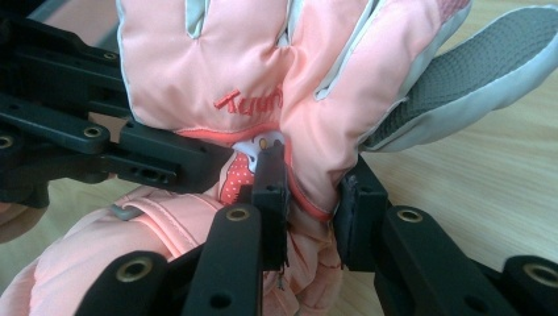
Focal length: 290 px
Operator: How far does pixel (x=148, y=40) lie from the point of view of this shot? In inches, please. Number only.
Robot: 3.6
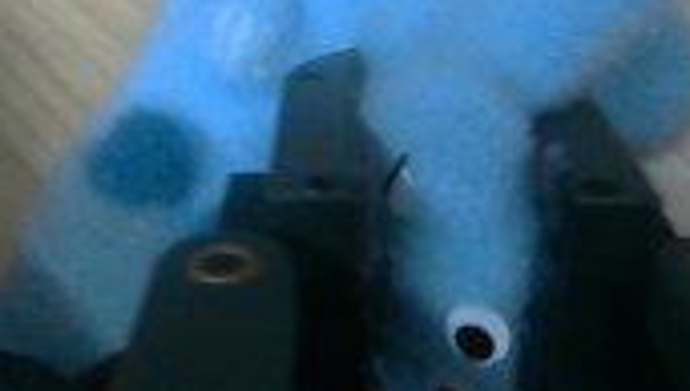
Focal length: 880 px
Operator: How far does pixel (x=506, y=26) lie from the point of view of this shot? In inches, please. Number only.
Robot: 3.0
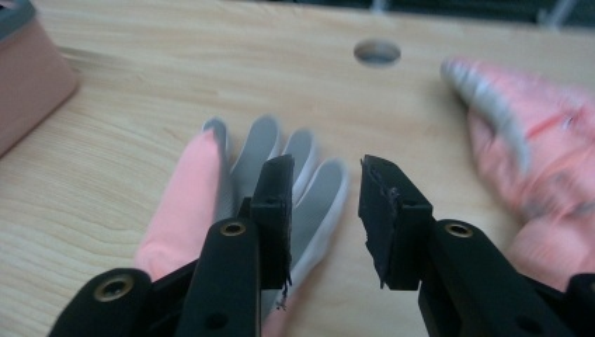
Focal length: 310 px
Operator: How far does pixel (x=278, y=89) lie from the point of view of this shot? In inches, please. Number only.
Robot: 11.8
